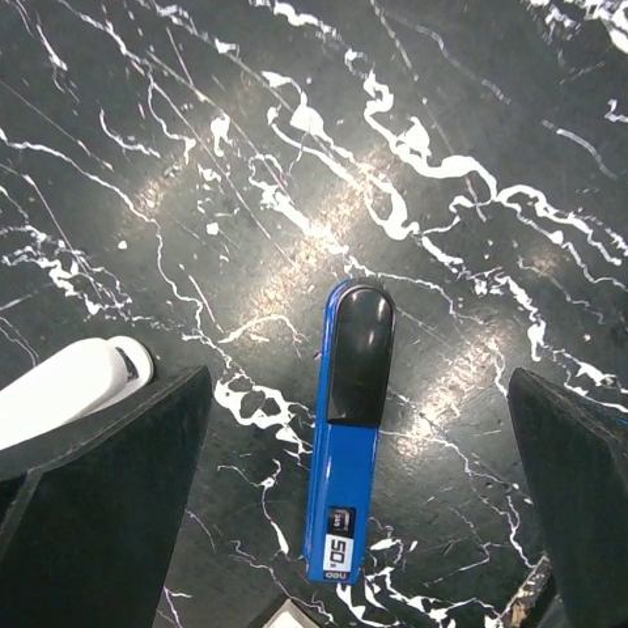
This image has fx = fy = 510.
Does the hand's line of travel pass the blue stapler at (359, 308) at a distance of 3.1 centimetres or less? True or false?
false
